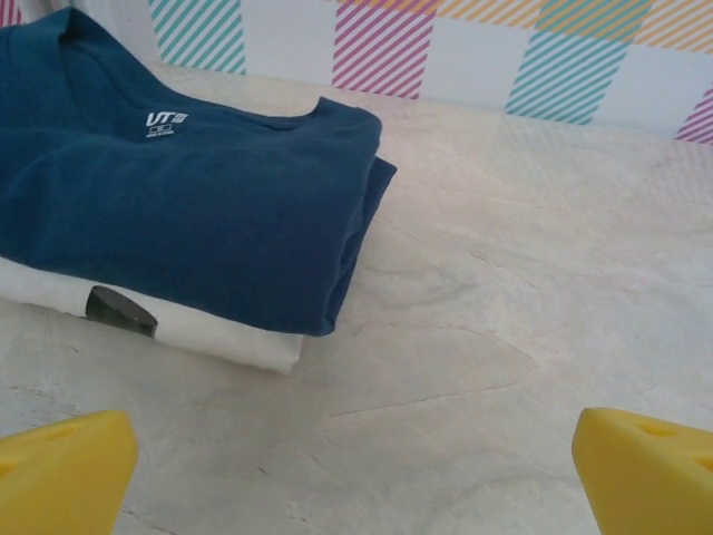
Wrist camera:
The direct distance between the cream-white folded shirt at 240,343 and the surface at 21,399 works out to 0.105 meters.
From the look of it, the cream-white folded shirt at 240,343 is 0.204 meters from the camera.
The straight-line distance between the surface at 304,212 and the surface at 611,86 is 0.378 meters.
The distance between the lens and the surface at 611,86 is 0.407 meters.
The camera's distance to the surface at 304,212 comes out to 0.181 meters.
The estimated depth of the surface at 45,61 from the camera is 0.222 meters.
